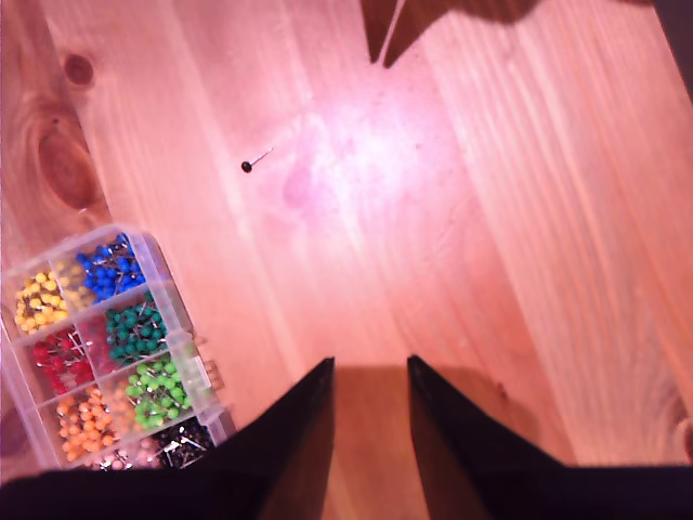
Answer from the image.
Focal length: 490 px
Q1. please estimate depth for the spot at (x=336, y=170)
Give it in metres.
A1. 0.192 metres.

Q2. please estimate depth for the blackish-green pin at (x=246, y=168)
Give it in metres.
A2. 0.193 metres.

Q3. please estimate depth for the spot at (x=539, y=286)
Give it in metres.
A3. 0.186 metres.

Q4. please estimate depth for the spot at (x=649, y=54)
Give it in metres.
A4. 0.184 metres.

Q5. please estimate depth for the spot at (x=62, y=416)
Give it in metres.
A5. 0.189 metres.

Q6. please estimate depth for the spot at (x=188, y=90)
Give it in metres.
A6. 0.196 metres.

